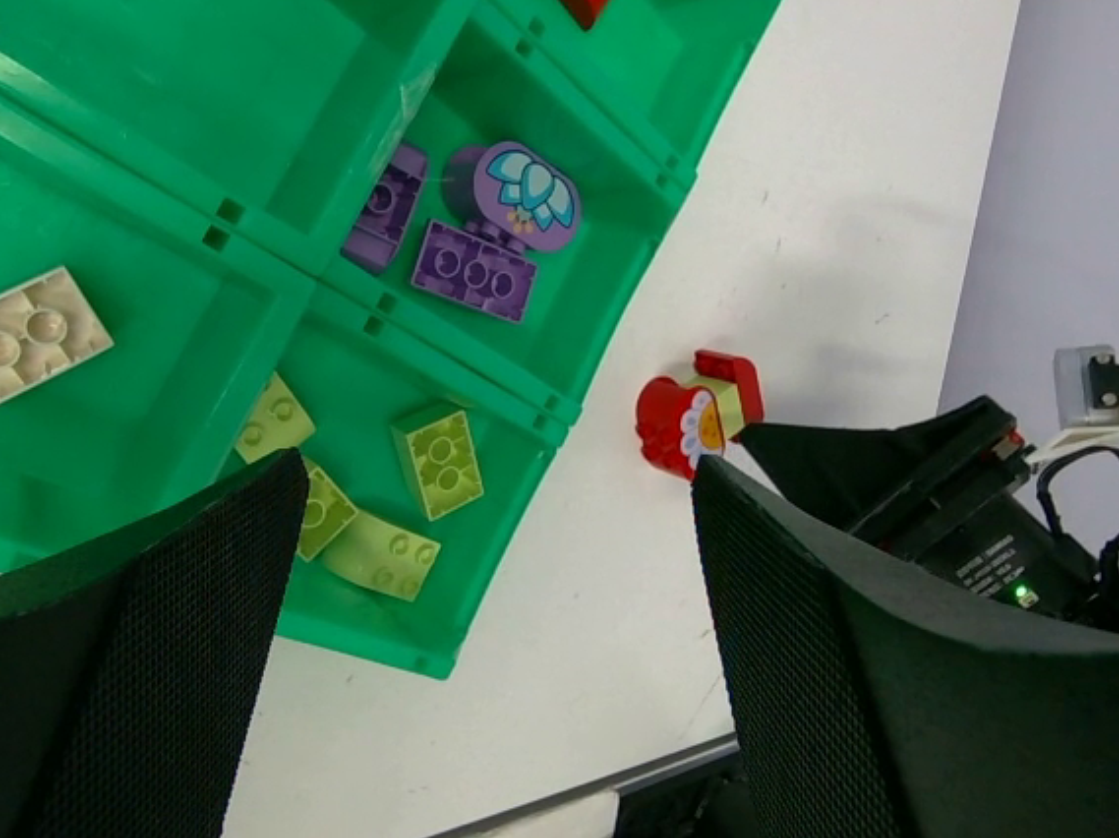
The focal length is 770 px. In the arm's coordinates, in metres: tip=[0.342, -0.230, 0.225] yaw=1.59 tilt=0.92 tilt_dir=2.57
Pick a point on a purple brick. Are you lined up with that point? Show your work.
Purple brick: at (471, 270)
Spot straight below the gripper: (279, 373)
Gap right in the picture ≈ 0.112 m
Gap up in the picture ≈ 0.031 m
Picture right, in the arm's axes = (cos(yaw), sin(yaw)) = (cos(1.59), sin(1.59)) = (-0.019, 1.000)
Picture up, in the arm's axes = (-sin(yaw), cos(yaw)) = (-1.000, -0.019)
Move = gap right × picture right + gap up × picture up = 0.112 × (-0.019, 1.000) + 0.031 × (-1.000, -0.019) = (-0.033, 0.111) m
Target = tip + move = (0.342, -0.230) + (-0.033, 0.111) = (0.309, -0.119) m
Length of the move = √((-0.033)² + 0.111²) = 0.116 m
Lined up (within 0.02 m)? 0.116 ≥ 0.02, so no
